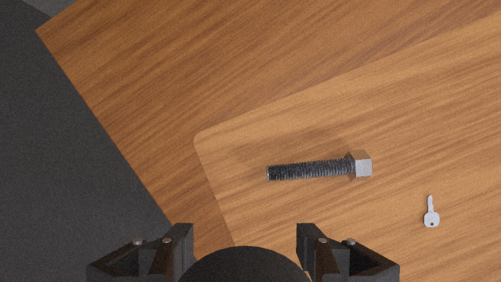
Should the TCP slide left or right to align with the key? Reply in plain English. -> Right, as far as I can tell.
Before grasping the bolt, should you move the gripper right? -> Yes
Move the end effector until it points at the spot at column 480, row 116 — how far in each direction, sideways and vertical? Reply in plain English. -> 279 mm right and 84 mm up, roughly.
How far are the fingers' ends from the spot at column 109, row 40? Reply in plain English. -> Approximately 272 mm.
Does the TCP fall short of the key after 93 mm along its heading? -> Yes
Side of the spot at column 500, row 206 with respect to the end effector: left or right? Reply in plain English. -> Easy: right.
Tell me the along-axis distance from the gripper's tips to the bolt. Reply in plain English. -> It's 112 mm.
